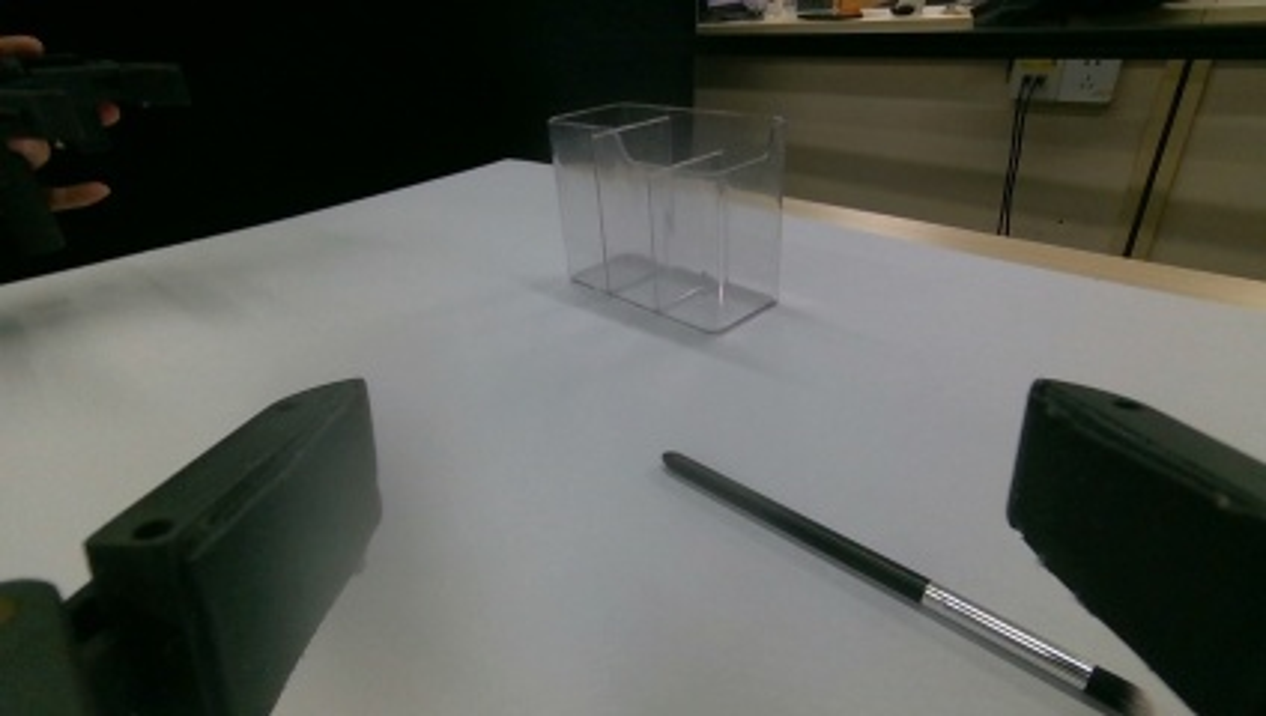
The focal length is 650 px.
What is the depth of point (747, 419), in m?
0.27
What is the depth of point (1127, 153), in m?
1.21
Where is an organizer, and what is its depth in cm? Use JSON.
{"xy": [667, 171], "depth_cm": 31.2}
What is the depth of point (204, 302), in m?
0.43
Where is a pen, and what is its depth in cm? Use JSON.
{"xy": [1073, 672], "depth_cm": 16.3}
